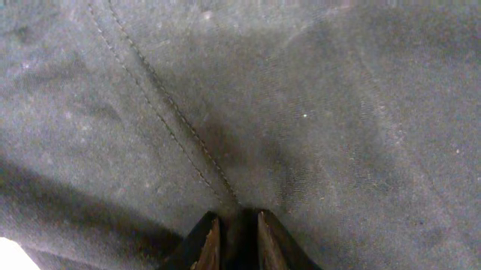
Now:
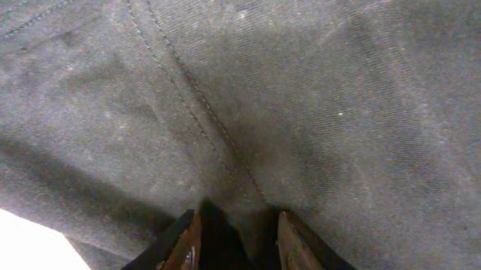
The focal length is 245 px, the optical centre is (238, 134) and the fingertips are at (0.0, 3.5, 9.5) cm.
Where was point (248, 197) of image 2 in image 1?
[220, 198]
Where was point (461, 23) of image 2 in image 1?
[416, 31]
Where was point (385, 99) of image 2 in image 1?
[346, 101]
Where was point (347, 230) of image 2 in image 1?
[315, 229]
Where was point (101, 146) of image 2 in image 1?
[62, 149]
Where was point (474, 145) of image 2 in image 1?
[430, 145]
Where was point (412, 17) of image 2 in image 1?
[372, 24]
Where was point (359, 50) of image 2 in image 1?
[321, 54]
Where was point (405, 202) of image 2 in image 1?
[367, 200]
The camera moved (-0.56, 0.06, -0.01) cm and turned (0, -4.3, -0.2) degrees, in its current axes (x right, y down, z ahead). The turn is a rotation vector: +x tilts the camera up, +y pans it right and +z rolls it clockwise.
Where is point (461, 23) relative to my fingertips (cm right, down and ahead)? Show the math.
Same point in image 1: (416, 31)
Lens distortion: small
Corrected for the turn = (416, 31) rotated by (0, 4.3, 0.2) degrees = (446, 25)
Parallax in x = 446 − 461 = -15 px
Pixels from centre = 446 − 238 = 208 px
Depth = (focal length × move right − pixels from centre × move ahead) ÷ parallax = (245 × (-0.56) − 208 × (-0.01)) ÷ (-15) = (-137.2 − (-2.08)) ÷ (-15) = -135.12 ÷ (-15) = 9.0 cm
Right of the camera = (x − centre x) × depth ÷ focal length = (461 − 238) × 9.0 ÷ 245 = 8.2 cm
Down from the camera = (y − centre y) × depth ÷ focal length = (23 − 134) × 9.0 ÷ 245 = -4.1 cm
Offset = (right, down, depth) − fingertips = (8.2, -4.1, 9.0) − (0.0, 3.5, 9.5) = (8.2, -7.6, -0.5) cm
Between the fingers? no
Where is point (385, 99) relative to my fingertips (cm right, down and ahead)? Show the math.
Same point in image 1: (346, 101)
Lens distortion: small, but there's too little parallax to triangulate reliably
Depth ≈ 9.2 cm
Right of the camera = (x − centre x) × depth ÷ focal length = (385 − 238) × 9.2 ÷ 245 = 5.5 cm
Down from the camera = (y − centre y) × depth ÷ focal length = (99 − 134) × 9.2 ÷ 245 = -1.3 cm
Offset = (right, down, depth) − fingertips = (5.5, -1.3, 9.2) − (0.0, 3.5, 9.5) = (5.5, -4.8, -0.3) cm
Between the fingers? no
